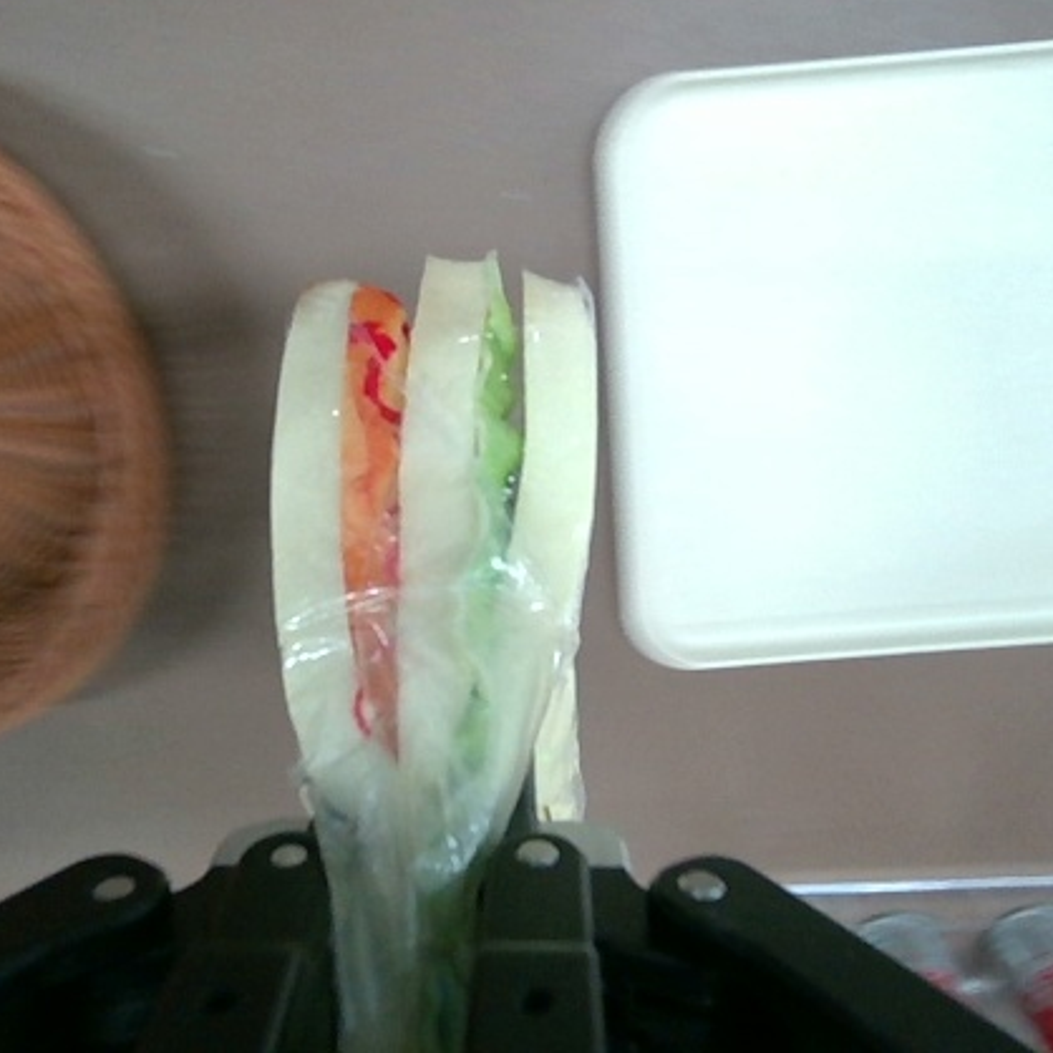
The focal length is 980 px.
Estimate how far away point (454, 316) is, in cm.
15.0
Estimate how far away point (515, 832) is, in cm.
12.2
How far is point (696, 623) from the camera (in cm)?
46.9
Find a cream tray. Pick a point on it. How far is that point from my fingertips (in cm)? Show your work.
Where the fingertips would meet: pixel (443, 774), depth: about 16.3 cm
Cream tray: pixel (963, 346), depth: about 42.4 cm
Ahead = object depth - fingertip depth = 42.4 - 16.3 = 26.1 cm
Right of the fingertips: about 20.7 cm
Down from the fingertips: about -10.3 cm
Total distance = sqrt(ahead^2 + right^2 + down^2) = sqrt(26.1^2 + 20.7^2 + (-10.3)^2) = 34.9 cm
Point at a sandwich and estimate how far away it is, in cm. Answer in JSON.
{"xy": [437, 527], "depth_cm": 13.0}
